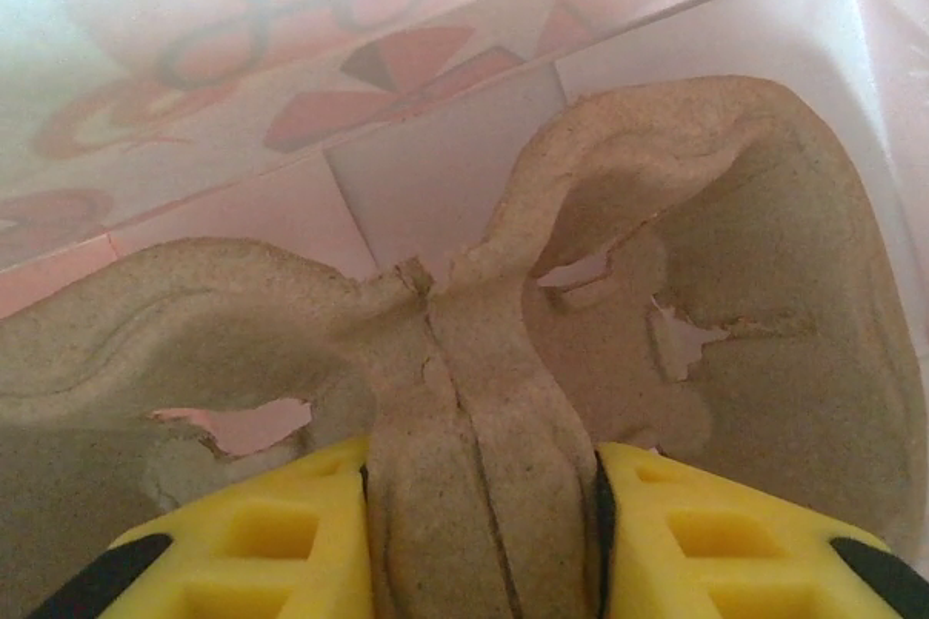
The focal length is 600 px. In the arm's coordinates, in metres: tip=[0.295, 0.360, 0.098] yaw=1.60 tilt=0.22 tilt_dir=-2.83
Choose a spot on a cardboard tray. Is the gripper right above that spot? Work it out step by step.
Cardboard tray: pixel (616, 267)
Where the gripper would land: (500, 470)
Error right in the picture ≈ 0.023 m
Error up in the picture ≈ 0.018 m
Picture right, in the arm's axes = (cos(yaw), sin(yaw)) = (cos(1.60), sin(1.60)) = (-0.029, 1.000)
Picture up, in the arm's axes = (-sin(yaw), cos(yaw)) = (-1.000, -0.029)
Move = error right * picture right + error up * picture up = 0.023 * (-0.029, 1.000) + 0.018 * (-1.000, -0.029) = (-0.019, 0.022) m
Target = tip + move = (0.295, 0.360) + (-0.019, 0.022) = (0.276, 0.382) m
Distance to move = sqrt((-0.019)^2 + 0.022^2) = 0.029 m
Lined up (within 0.02 m)? 0.029 >= 0.02, so no
